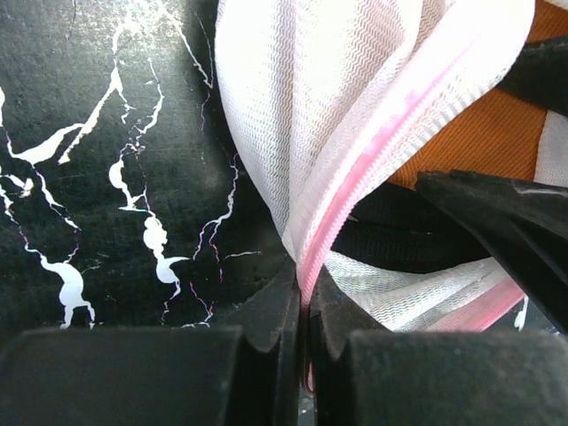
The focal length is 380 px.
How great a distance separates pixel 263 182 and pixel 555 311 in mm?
110

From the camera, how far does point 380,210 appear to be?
0.15m

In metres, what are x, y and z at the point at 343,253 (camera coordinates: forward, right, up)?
(0.149, 0.024, -0.016)

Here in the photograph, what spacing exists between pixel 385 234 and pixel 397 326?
0.04 meters

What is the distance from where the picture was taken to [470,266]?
0.15 meters

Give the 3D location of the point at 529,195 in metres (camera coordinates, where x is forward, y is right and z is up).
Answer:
(0.105, 0.071, 0.005)

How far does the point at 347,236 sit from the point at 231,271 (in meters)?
0.05

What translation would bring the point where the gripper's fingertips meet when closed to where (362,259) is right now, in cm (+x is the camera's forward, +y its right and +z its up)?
(0.2, 2.3, 0.1)

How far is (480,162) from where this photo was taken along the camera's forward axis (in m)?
0.15

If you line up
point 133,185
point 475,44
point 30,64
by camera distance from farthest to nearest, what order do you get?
point 133,185 → point 30,64 → point 475,44

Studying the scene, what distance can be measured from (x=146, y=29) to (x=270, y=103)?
55mm

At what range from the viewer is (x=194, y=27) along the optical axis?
0.460ft

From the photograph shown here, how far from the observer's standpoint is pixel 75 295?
14.5 centimetres

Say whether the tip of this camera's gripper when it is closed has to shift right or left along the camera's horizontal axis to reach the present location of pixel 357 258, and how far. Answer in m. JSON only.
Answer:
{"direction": "right", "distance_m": 0.021}

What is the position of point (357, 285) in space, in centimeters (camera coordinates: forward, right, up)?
(14.9, 2.9, -2.8)

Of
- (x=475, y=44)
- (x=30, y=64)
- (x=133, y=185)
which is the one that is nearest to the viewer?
(x=475, y=44)

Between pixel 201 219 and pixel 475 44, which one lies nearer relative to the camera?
pixel 475 44

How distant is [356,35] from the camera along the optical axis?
10.1cm

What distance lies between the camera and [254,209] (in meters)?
0.17

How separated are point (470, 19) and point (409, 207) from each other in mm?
78

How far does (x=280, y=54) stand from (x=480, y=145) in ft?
0.30

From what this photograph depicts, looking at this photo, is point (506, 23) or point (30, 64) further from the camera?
point (30, 64)

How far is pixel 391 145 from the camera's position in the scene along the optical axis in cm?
9.1

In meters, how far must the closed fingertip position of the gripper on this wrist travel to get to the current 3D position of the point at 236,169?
0.05

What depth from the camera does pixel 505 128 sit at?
15.4cm

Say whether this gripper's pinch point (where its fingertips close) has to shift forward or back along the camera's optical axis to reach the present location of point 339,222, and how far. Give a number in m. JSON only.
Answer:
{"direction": "back", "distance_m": 0.054}
